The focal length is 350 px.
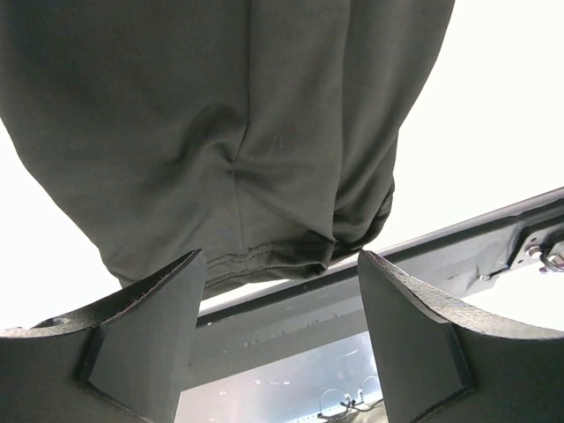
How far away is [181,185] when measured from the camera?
18.2 centimetres

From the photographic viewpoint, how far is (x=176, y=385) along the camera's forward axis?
0.386ft

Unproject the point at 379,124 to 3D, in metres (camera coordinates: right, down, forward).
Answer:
(0.054, -0.050, 0.186)

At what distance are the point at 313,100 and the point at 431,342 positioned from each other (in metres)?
0.122

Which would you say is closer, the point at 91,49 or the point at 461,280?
the point at 91,49

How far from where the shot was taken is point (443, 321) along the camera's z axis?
7.5 cm

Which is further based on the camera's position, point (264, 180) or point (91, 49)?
point (264, 180)

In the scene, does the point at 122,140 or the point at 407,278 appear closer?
the point at 407,278

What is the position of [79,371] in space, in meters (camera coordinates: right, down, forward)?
(-0.036, 0.028, 0.063)

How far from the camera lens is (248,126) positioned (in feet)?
0.546

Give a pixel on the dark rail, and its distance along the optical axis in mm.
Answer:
(458, 242), 316 mm

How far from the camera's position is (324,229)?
21.7 centimetres

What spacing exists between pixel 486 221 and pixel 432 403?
0.282 meters

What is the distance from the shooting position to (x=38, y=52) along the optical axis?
0.127 m

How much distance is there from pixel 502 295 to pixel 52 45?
1.675 ft

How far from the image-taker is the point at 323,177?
19.6cm

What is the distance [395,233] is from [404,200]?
0.039 m

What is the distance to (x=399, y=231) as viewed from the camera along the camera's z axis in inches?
11.12
